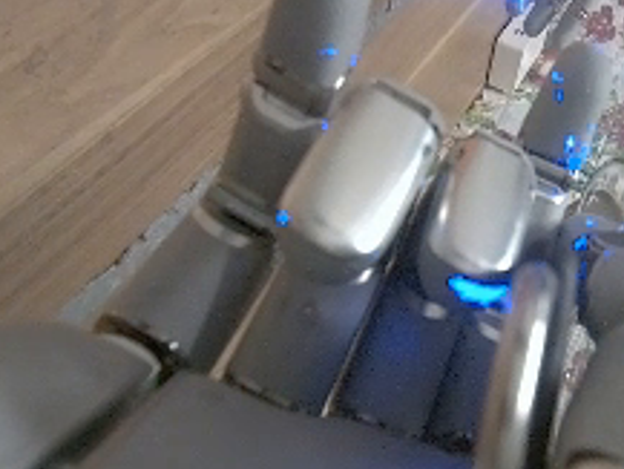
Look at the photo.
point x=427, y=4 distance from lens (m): 0.62
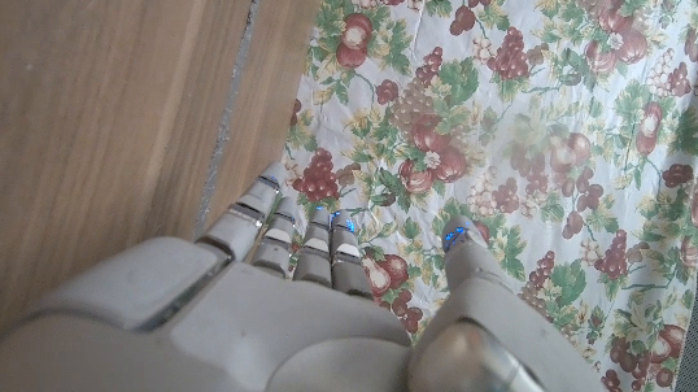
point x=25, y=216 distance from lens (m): 0.11
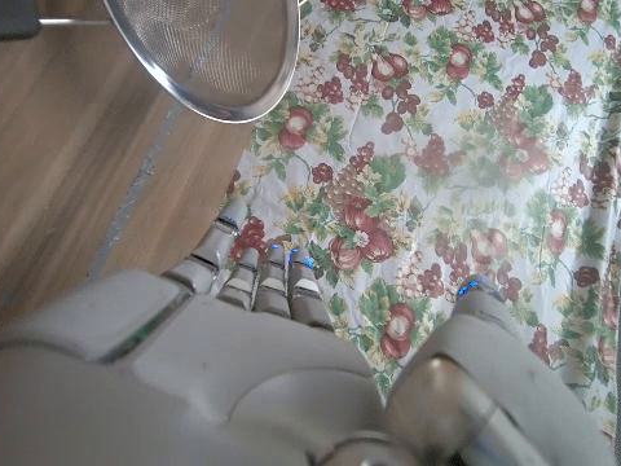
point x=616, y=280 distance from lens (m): 0.61
